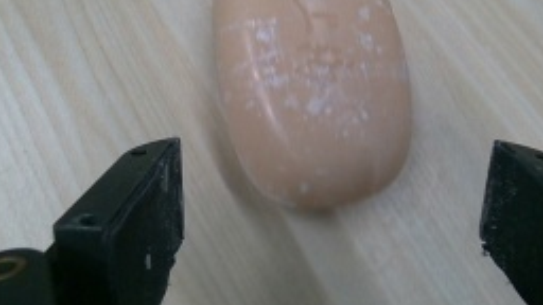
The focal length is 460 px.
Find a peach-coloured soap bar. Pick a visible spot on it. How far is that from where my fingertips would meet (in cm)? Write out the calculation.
Where the fingertips would meet: pixel (324, 159), depth ≈ 11.2 cm
Peach-coloured soap bar: pixel (312, 64), depth ≈ 13.2 cm
Forward = object depth − fingertip depth = 13.2 − 11.2 = 2.0 cm
Right of the fingertips ≈ -0.2 cm
Down from the fingertips ≈ -2.6 cm
Straight-line distance = √(forward² + right² + down²) = √(2.0² + (-0.2)² + (-2.6)²) = 3.3 cm
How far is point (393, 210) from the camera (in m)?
0.150
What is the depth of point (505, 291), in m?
0.148
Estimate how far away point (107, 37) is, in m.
0.153
